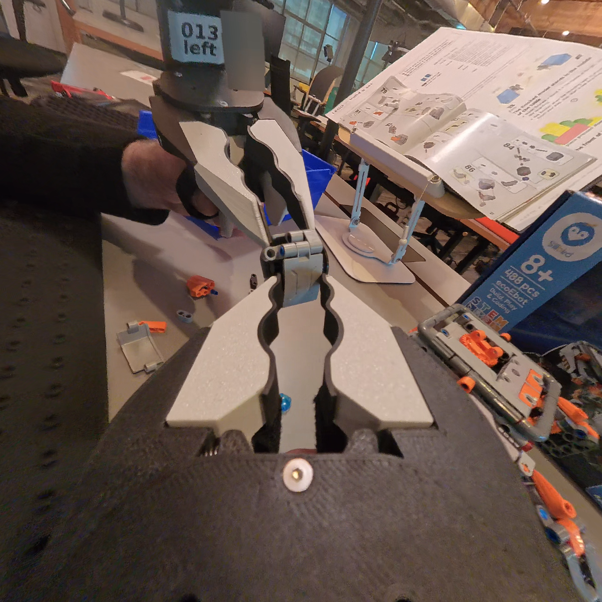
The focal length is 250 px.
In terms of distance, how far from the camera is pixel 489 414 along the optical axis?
15.9cm

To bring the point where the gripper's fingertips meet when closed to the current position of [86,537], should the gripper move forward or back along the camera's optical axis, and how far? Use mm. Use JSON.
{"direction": "back", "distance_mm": 108}

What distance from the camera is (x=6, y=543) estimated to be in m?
0.12

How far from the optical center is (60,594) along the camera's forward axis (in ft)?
0.12

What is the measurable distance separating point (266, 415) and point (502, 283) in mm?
343

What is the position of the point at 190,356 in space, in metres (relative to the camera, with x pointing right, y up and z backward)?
(-0.035, -0.018, -0.081)

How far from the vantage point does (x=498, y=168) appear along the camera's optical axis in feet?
1.04

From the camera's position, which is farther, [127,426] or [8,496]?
[8,496]

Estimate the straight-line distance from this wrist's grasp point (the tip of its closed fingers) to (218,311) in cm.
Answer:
16.5

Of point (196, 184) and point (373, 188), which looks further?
point (373, 188)

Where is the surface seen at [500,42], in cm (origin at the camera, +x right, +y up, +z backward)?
(33.0, 42.8, -41.8)

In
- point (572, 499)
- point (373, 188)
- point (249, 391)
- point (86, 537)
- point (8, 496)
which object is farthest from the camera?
point (373, 188)

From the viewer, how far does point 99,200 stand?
259 millimetres

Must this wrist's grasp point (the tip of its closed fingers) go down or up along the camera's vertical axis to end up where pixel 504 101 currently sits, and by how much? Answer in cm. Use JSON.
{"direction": "up", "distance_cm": 27.5}

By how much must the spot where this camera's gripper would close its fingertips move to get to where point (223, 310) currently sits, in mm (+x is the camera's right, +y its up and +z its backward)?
(-90, -26, -138)

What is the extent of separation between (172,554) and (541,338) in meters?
0.37

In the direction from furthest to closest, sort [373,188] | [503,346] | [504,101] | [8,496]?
[373,188]
[504,101]
[503,346]
[8,496]

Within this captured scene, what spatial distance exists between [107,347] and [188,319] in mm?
69

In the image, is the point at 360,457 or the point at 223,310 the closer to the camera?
the point at 360,457

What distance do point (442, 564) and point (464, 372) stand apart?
158mm

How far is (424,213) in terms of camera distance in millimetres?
1971

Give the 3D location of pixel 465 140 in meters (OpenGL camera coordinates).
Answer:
(0.227, 0.220, -0.348)

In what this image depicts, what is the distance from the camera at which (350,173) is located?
340.6 cm

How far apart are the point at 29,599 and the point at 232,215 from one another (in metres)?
0.14

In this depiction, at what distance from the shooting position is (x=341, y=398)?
2.74 inches

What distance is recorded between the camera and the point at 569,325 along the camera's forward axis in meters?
0.26

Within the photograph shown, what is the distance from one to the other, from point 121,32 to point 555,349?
2289 millimetres
